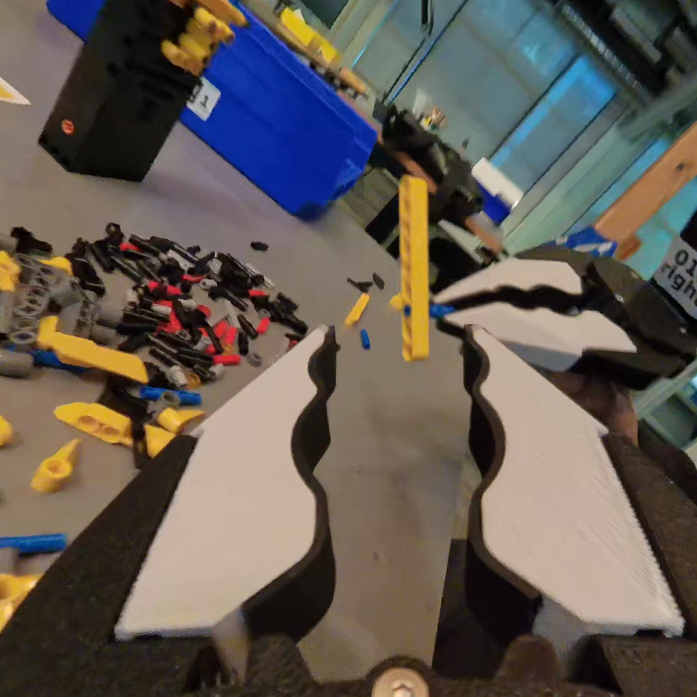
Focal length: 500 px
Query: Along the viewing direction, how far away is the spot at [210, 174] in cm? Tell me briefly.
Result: Depth: 45.1 cm.
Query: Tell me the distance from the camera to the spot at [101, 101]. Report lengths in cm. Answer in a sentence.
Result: It's about 28.6 cm away.
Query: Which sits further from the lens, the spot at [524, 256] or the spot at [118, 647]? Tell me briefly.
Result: Farther: the spot at [524, 256]
